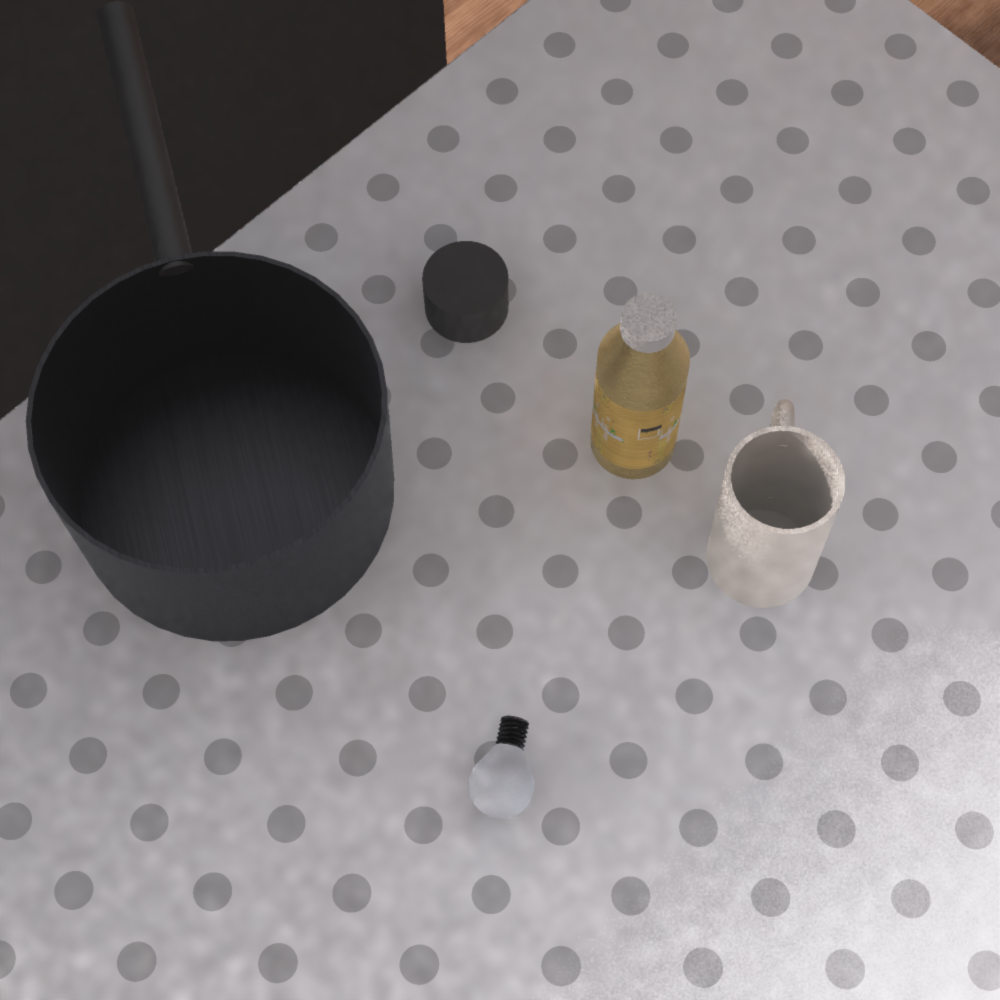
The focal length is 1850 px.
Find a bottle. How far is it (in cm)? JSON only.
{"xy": [639, 389], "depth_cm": 103.1}
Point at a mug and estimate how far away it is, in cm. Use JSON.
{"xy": [778, 496], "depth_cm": 109.8}
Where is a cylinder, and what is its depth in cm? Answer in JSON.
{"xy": [466, 291], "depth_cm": 114.7}
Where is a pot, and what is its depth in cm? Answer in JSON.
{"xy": [211, 418], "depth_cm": 114.7}
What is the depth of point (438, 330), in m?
1.171
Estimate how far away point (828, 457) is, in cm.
101.9
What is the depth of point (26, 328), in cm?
169.5
